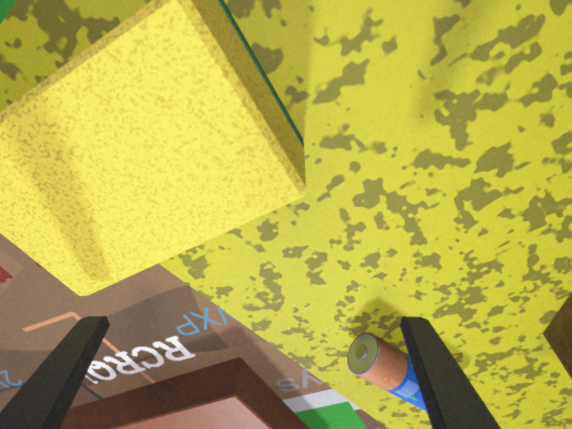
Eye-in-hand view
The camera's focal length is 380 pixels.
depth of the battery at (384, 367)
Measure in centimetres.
~17.7 centimetres

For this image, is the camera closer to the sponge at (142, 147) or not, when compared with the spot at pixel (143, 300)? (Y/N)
Y

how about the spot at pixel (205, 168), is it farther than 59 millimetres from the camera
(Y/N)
Y

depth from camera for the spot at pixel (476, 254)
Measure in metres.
~0.161 metres

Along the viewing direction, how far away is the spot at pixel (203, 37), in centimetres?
~8.2 centimetres

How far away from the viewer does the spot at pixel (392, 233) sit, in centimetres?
~15.5 centimetres

